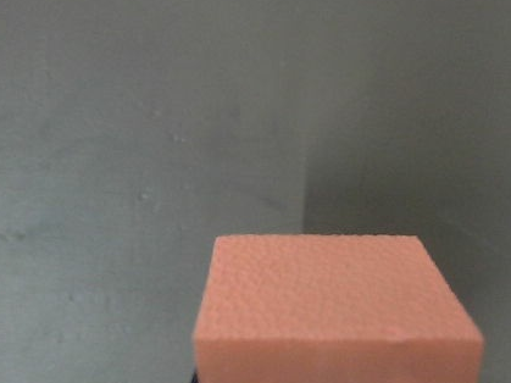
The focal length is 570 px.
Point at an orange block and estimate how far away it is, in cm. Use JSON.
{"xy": [340, 348], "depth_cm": 11.5}
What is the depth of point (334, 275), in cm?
13.8
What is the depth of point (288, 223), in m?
0.21
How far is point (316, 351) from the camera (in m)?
0.12
